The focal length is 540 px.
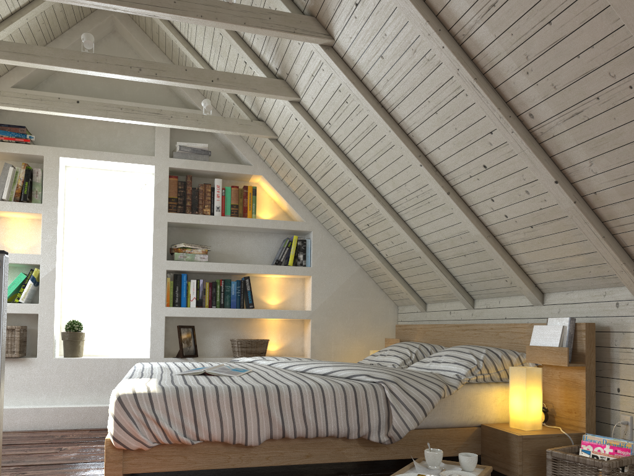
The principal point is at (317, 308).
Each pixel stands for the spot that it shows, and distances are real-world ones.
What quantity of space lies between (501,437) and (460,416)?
0.18m

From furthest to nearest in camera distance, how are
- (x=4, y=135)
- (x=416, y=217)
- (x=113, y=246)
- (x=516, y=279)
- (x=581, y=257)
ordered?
1. (x=113, y=246)
2. (x=4, y=135)
3. (x=416, y=217)
4. (x=516, y=279)
5. (x=581, y=257)

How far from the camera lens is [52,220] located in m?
3.57

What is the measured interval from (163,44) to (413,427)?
3085 mm

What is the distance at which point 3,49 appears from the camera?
2491mm

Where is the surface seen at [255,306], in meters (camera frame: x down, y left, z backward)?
(-0.02, 0.47, -4.11)

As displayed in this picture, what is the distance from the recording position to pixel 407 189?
2.77 meters

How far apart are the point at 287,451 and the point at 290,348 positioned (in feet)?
6.85

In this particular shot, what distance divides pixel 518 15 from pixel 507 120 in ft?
1.16

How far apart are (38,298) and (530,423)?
3198mm

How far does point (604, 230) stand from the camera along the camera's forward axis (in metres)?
1.95

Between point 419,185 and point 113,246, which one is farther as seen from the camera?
point 113,246

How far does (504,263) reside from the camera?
8.34ft

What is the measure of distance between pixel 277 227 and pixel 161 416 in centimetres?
228

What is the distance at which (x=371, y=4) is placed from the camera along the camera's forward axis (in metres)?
1.97

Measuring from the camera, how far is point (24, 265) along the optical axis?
3618mm

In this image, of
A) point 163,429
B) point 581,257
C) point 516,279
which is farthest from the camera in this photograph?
point 516,279

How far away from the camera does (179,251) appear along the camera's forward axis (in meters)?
3.80

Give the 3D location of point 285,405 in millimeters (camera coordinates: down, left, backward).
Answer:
(362, 120, -2041)

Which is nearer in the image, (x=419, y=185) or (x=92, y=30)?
(x=419, y=185)

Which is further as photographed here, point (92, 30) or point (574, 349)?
point (92, 30)

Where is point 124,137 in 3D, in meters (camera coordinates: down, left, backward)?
(-1.22, 1.38, -3.90)

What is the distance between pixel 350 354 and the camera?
161 inches
